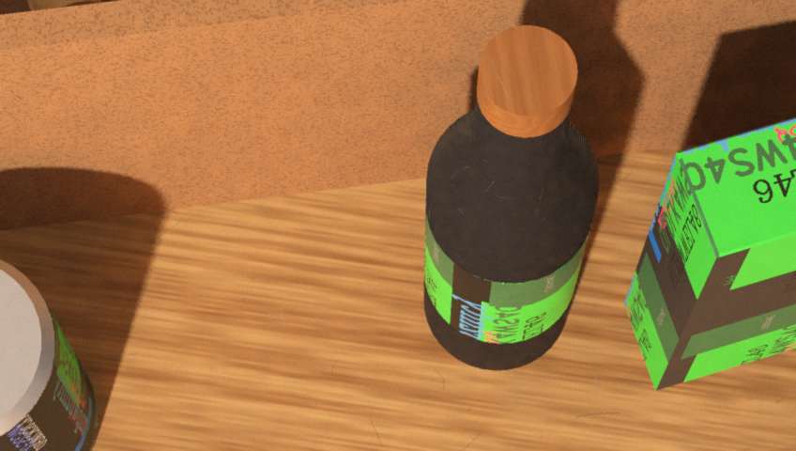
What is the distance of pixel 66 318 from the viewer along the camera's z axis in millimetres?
810

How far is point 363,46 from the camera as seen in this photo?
699mm

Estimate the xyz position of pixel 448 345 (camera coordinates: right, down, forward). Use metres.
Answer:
(0.020, 0.048, 0.794)

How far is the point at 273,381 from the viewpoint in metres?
0.80

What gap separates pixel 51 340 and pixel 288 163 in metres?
0.14

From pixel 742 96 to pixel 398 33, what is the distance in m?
0.17

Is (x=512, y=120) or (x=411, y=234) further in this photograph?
(x=411, y=234)

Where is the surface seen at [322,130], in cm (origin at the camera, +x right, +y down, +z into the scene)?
(-2.9, -3.7, 76.6)

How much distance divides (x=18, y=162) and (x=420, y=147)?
161 millimetres

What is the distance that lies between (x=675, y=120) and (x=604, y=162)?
4.0 cm

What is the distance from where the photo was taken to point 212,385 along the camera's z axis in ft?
2.62

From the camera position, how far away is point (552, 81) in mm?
593

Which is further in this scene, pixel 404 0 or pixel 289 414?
pixel 289 414

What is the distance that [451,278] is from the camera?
0.71 meters

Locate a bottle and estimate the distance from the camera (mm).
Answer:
(509,207), 649 mm

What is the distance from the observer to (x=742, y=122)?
0.82 m

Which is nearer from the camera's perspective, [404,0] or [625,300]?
[404,0]

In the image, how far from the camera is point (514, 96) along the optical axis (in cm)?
59.1
